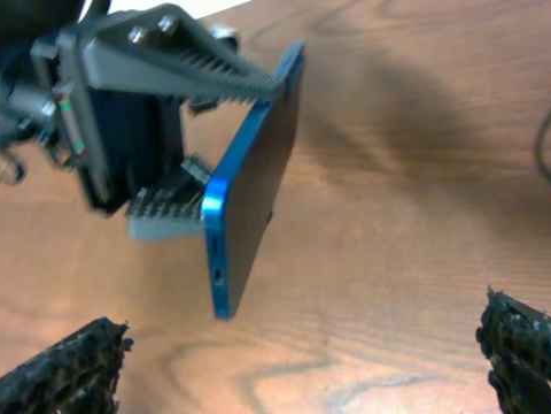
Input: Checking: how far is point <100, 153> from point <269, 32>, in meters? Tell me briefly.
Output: Looks like 0.464 m.
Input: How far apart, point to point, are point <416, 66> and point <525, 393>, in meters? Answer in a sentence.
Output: It comes to 0.420 m.
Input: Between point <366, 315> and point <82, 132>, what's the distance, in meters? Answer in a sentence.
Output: They're about 0.280 m apart.
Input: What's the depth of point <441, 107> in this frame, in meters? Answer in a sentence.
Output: It's about 0.386 m away.
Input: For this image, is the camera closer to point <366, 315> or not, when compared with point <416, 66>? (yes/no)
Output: yes
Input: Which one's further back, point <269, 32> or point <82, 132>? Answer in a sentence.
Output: Point <269, 32> is further.
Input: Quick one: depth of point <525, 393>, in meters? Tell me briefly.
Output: Maybe 0.067 m.
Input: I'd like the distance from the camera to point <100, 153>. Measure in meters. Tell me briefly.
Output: 0.181 m or so.
